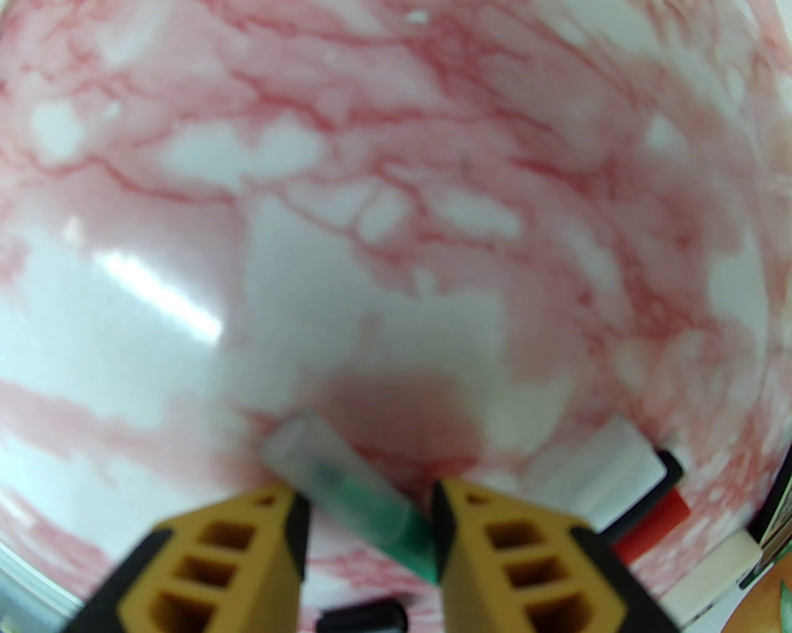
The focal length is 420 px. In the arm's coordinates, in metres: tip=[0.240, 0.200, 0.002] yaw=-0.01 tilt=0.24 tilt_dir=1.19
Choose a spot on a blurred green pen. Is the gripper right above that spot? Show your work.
Blurred green pen: pixel (346, 488)
Going straight down, the gripper lands at: (381, 502)
Offset right in the image ≈ -0.008 m
Offset up in the image ≈ 0.011 m
Image right, in the arm's axes = (cos(yaw), sin(yaw)) = (cos(-0.01), sin(-0.01)) = (1.000, -0.010)
Image up, in the arm's axes = (-sin(yaw), cos(yaw)) = (0.010, 1.000)
Move = offset right × image right + offset up × image up = -0.008 × (1.000, -0.010) + 0.011 × (0.010, 1.000) = (-0.008, 0.011) m
New position = tip + move = (0.240, 0.200) + (-0.008, 0.011) = (0.232, 0.211) m
Distance to move = √((-0.008)² + 0.011²) = 0.014 m
Lined up (within 0.02 m)? 0.014 < 0.02, so yes
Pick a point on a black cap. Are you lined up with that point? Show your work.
Black cap: pixel (361, 619)
Going straight down, the gripper lands at: (381, 502)
Offset right in the image ≈ -0.006 m
Offset up in the image ≈ -0.063 m
Image right, in the arm's axes = (cos(yaw), sin(yaw)) = (cos(-0.01), sin(-0.01)) = (1.000, -0.010)
Image up, in the arm's axes = (-sin(yaw), cos(yaw)) = (0.010, 1.000)
Move = offset right × image right + offset up × image up = -0.006 × (1.000, -0.010) + (-0.063) × (0.010, 1.000) = (-0.007, -0.063) m
New position = tip + move = (0.240, 0.200) + (-0.007, -0.063) = (0.233, 0.137) m
Distance to move = √((-0.007)² + (-0.063)²) = 0.063 m
Lined up (within 0.02 m)? 0.063 ≥ 0.02, so no
